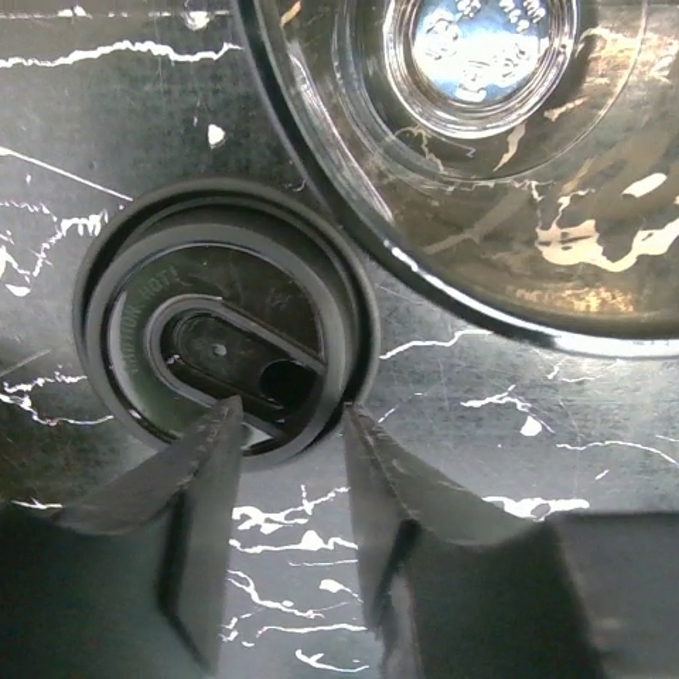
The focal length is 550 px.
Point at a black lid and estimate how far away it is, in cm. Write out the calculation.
Location: (218, 290)
Opposite edges: (75, 294), (377, 341)
Apparent size = sqrt((377 - 75)^2 + (341 - 294)^2) = 306 px
Real size: about 8.7 cm
Depth = focal length * real size / apparent size = 550 * 8.7 / 306 = 15.6 cm
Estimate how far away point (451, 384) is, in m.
0.17
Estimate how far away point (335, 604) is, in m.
0.20
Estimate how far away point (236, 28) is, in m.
0.13
